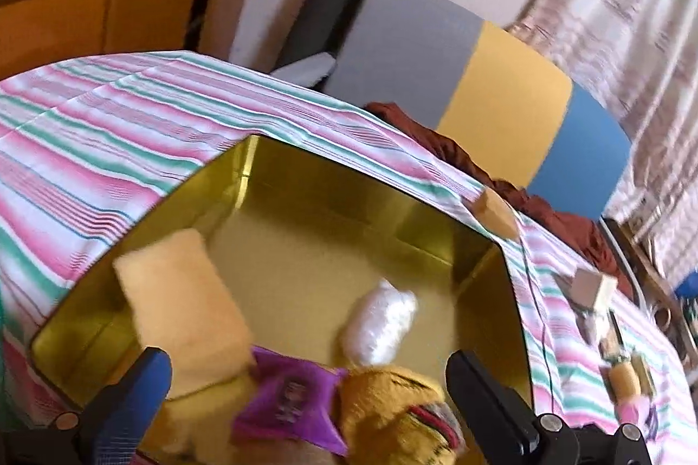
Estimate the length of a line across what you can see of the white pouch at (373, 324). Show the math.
Real span ≈ 3.8 cm
Edge pixels: (350, 312), (402, 340)
Span in the image = √((402 − 350)² + (340 − 312)²) = 59 px
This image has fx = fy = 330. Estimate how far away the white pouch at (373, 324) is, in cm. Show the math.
Distance = focal length × real span ÷ span in the image = 330 × 3.8 ÷ 59 = 21.3 cm
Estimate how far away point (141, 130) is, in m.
0.334
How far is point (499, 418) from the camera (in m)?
0.070
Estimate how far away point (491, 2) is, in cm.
82.1
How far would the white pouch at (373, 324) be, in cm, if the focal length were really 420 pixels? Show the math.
Distance = focal length × real span ÷ span in the image = 420 × 3.8 ÷ 59 = 27.1 cm
